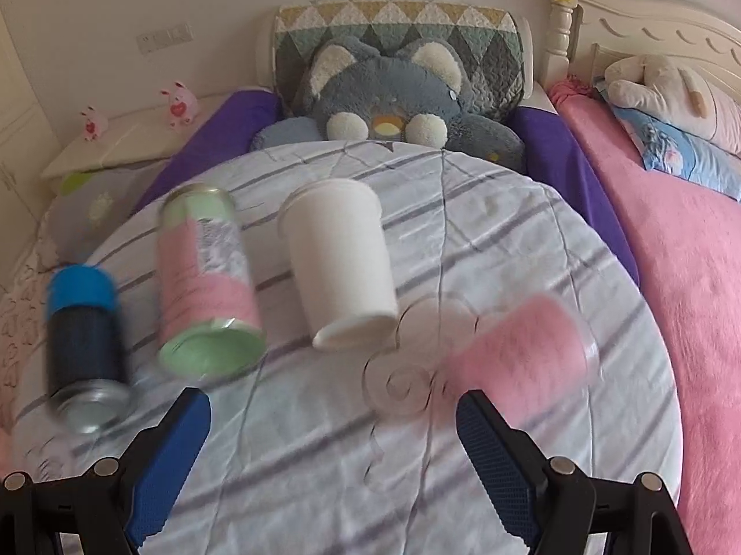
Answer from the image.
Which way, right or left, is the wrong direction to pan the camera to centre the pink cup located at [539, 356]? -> left
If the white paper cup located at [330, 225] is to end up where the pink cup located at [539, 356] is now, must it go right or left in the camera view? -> right
